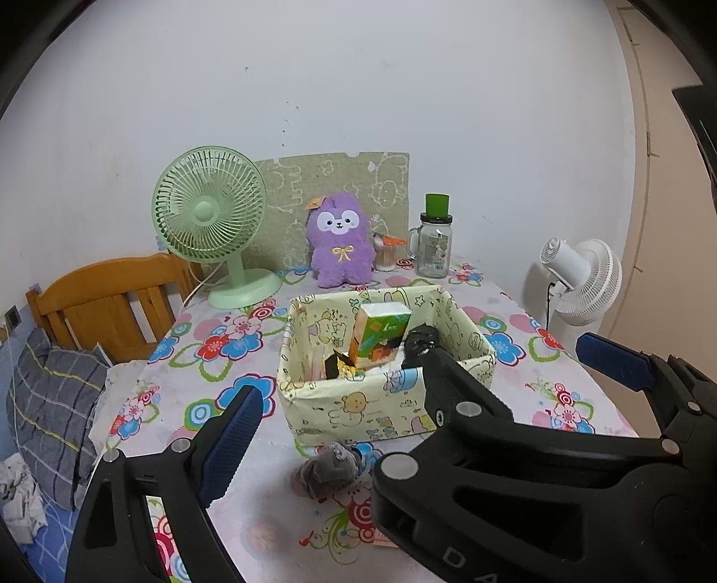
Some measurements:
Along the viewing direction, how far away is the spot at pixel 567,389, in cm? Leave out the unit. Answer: 29.6
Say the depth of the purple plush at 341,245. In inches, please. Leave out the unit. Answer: 22.1
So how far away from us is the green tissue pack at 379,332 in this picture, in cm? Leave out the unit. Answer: 28.3
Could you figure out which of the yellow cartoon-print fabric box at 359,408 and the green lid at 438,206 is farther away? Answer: green lid
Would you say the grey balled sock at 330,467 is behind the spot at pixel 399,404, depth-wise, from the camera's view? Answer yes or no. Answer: no
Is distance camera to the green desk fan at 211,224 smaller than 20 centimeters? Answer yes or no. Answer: no
